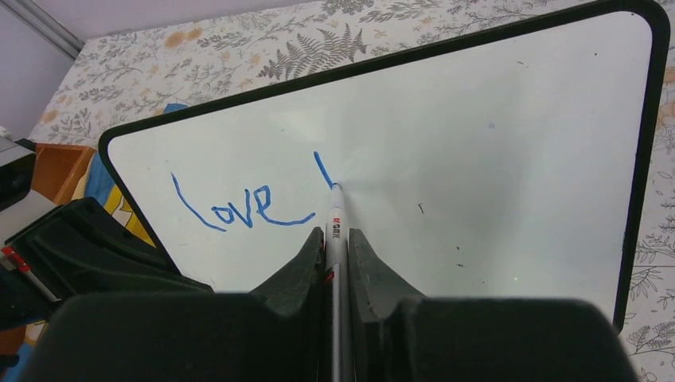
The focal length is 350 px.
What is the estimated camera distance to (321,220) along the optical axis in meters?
0.212

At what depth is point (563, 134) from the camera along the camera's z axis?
0.529 ft

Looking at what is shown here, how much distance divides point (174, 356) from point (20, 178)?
287 millimetres

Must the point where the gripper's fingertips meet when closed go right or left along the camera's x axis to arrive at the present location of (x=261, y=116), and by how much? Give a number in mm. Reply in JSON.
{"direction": "left", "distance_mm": 42}

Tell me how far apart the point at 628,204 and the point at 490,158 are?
74 millimetres

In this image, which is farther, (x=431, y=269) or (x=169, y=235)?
(x=169, y=235)

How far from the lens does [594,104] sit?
15.3cm

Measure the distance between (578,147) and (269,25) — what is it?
48.8 centimetres

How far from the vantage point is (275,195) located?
0.685 ft

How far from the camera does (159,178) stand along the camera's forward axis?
0.717 ft

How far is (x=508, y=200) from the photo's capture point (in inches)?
7.22

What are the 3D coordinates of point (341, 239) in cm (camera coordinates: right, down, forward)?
(0.0, 1.8, 13.6)

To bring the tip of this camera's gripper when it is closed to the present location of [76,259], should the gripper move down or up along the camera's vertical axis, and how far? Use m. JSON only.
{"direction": "down", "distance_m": 0.026}

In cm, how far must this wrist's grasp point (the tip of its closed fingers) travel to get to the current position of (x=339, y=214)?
1.4

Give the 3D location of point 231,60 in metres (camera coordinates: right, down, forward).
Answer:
(-0.166, -0.204, 0.515)

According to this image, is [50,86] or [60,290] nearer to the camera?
[60,290]

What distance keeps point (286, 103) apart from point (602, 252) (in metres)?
0.191

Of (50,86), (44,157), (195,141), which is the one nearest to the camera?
(195,141)

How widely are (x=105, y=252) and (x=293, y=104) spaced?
183 mm

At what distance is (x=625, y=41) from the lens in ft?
0.457

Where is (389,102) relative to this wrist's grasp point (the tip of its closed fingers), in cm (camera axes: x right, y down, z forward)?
(2.5, -6.4, 2.0)

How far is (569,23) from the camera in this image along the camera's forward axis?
0.459 feet

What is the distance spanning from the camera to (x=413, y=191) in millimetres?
191

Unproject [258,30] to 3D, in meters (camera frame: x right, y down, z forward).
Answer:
(-0.127, -0.253, 0.526)

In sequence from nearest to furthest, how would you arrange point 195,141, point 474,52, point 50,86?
1. point 474,52
2. point 195,141
3. point 50,86

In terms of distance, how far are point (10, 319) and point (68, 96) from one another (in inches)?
20.08

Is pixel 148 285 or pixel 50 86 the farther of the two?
pixel 50 86
